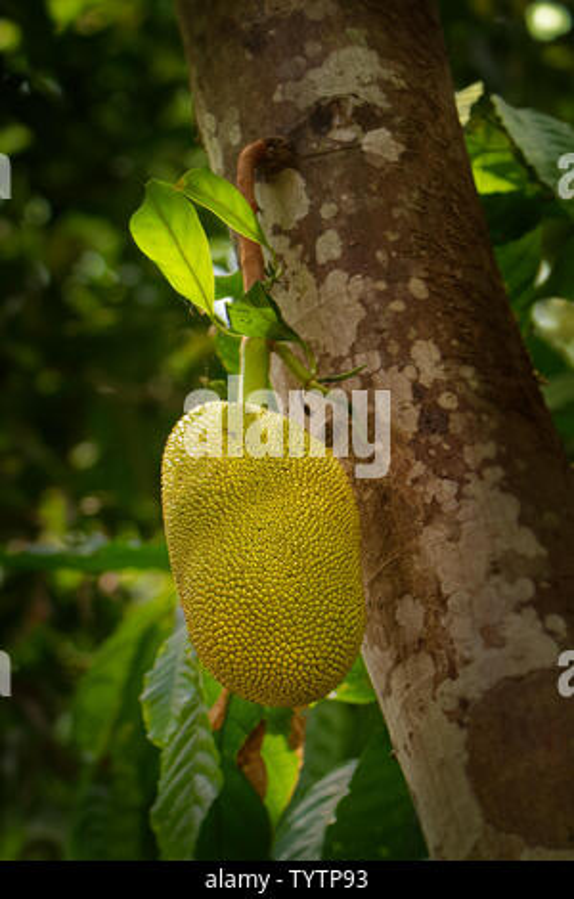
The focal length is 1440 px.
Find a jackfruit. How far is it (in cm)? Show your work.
Position in the image: (263, 551)
Edge pixels: (224, 402), (301, 704)
Apparent size = √((301 - 224)² + (704 - 402)²) = 312 px
True size ≈ 28.2 cm
Depth = focal length × true size / apparent size = 1440 × 28.2 / 312 = 130.2 cm
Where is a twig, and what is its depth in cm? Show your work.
Position in the image: (247, 190)
Edge pixels: (249, 144), (249, 287)
Apparent size = 287 - 144 = 143 px
True size ≈ 14.2 cm
Depth = focal length × true size / apparent size = 1440 × 14.2 / 143 = 143.0 cm
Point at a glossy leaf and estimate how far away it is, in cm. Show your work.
Position in the image: (180, 748)
Edge pixels: (176, 632), (184, 857)
Apparent size = √((184 - 176)² + (857 - 632)²) = 225 px
True size ≈ 27.1 cm
Depth = focal length × true size / apparent size = 1440 × 27.1 / 225 = 173.4 cm
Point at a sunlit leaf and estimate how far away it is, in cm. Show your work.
Position in the image: (175, 241)
Edge pixels: (148, 182), (209, 314)
Apparent size = √((209 - 148)² + (314 - 182)²) = 145 px
True size ≈ 14.0 cm
Depth = focal length × true size / apparent size = 1440 × 14.0 / 145 = 139.0 cm
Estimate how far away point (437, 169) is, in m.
1.476
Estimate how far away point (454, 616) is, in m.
1.262
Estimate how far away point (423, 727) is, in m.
1.259
